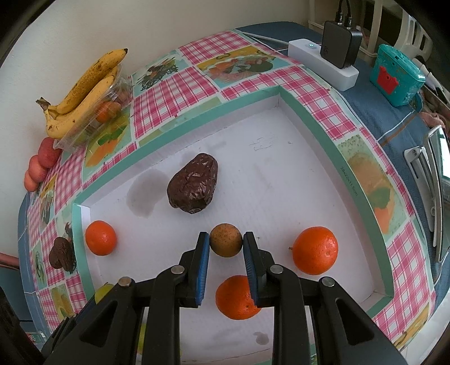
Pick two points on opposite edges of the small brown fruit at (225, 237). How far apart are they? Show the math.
Physical size ≈ 2.6 cm
Endpoints: (225, 223), (227, 257)
Size in pixels = √((227 − 225)² + (257 − 223)²) = 34 px
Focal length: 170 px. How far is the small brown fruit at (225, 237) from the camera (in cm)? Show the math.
Depth = focal length × physical size ÷ size in pixels = 170 × 2.6 ÷ 34 = 13.0 cm
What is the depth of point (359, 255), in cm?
11.3
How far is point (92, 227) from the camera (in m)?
0.143
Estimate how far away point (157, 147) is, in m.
0.167
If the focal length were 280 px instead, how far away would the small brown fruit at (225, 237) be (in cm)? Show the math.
Depth = focal length × physical size ÷ size in pixels = 280 × 2.6 ÷ 34 = 21.4 cm
